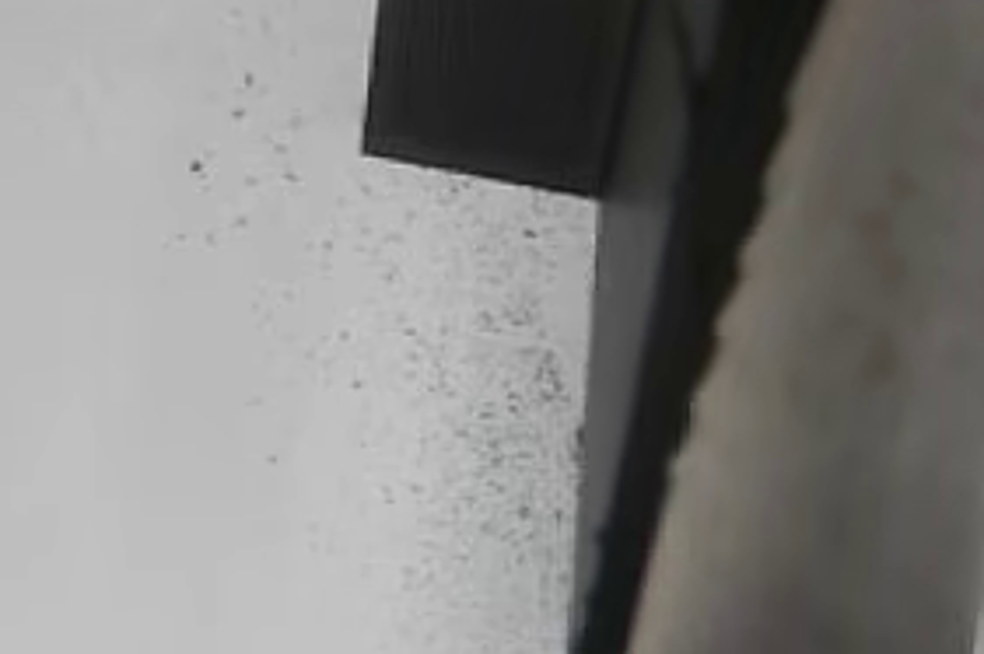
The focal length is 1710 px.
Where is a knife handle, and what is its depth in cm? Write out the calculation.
Pixel: (838, 571)
Edges: (651, 554), (976, 626)
Size in pixels = √((976 − 651)² + (626 − 554)²) = 333 px
Actual size ≈ 1.7 cm
Distance = focal length × actual size / size in pixels = 1710 × 1.7 / 333 = 8.7 cm
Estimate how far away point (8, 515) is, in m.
0.234
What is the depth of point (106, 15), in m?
0.203
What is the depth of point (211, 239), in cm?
21.7
